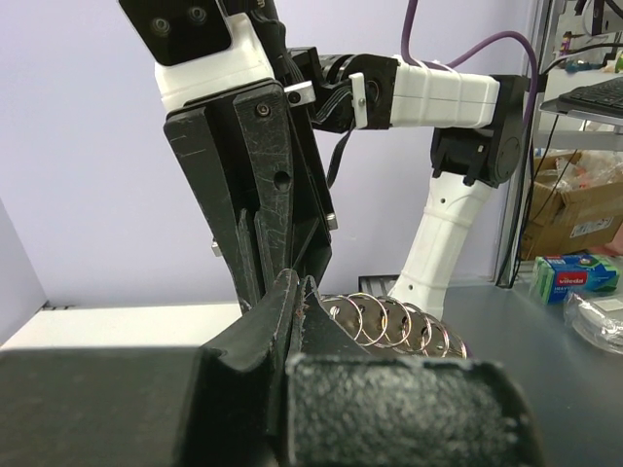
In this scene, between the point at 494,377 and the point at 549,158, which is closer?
the point at 494,377

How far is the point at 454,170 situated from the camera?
1.550ft

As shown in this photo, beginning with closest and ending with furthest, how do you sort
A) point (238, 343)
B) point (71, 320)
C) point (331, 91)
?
1. point (238, 343)
2. point (331, 91)
3. point (71, 320)

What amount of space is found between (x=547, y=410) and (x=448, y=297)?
28.3cm

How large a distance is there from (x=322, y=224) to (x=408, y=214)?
2.014 feet

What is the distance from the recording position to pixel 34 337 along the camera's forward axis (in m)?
0.77

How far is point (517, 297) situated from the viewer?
764mm

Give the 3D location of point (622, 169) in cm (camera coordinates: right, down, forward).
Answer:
(73.4, -16.0, 88.7)

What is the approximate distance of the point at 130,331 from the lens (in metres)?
0.76

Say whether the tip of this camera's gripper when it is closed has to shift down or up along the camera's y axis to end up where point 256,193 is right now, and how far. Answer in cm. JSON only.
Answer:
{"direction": "up", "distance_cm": 3.9}

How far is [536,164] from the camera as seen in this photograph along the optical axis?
70.3 cm

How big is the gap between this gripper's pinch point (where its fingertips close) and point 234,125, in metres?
0.08

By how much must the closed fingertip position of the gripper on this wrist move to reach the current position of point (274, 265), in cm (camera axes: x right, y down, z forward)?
(-1.2, -0.4, 3.1)

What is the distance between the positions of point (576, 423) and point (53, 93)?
1.00 meters

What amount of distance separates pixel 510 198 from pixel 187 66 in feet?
2.31

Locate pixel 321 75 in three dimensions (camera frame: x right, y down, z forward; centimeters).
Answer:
(0.9, -11.9, 28.0)

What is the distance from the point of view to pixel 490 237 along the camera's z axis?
0.79m

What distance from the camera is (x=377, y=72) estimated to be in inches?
12.02

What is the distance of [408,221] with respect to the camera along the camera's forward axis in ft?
2.62

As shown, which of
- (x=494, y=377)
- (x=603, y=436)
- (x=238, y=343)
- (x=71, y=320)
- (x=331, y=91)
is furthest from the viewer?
(x=71, y=320)

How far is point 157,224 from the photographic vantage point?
0.81m

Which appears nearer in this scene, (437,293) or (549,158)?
(437,293)

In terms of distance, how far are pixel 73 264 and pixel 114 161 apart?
0.28 metres

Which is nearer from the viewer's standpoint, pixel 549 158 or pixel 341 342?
pixel 341 342

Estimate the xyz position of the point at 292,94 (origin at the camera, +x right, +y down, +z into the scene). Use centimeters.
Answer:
(-0.8, -6.9, 18.4)

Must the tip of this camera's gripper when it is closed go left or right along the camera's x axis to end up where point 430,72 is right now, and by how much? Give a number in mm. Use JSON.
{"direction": "right", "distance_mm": 118}

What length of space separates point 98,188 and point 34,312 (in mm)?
347
